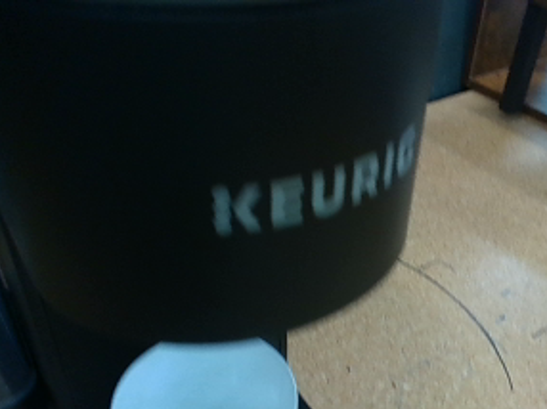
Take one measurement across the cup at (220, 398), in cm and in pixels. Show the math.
True size: about 7.2 cm
Edge pixels: (111, 398), (297, 398)
Size in the image = 297 - 111 = 186 px
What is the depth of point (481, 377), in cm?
39.1
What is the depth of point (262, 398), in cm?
27.1
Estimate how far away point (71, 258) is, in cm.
13.1
